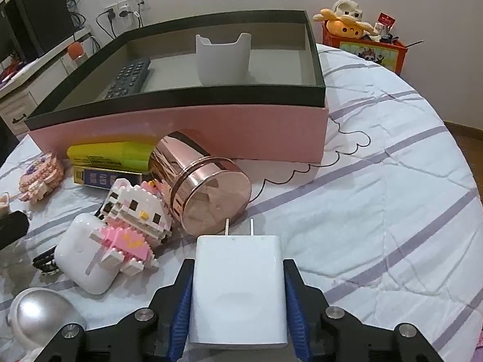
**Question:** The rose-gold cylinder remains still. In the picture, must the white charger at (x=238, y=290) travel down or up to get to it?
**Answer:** up

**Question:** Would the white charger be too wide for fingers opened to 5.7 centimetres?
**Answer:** No

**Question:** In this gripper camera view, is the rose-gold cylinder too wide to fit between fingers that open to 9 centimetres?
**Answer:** No

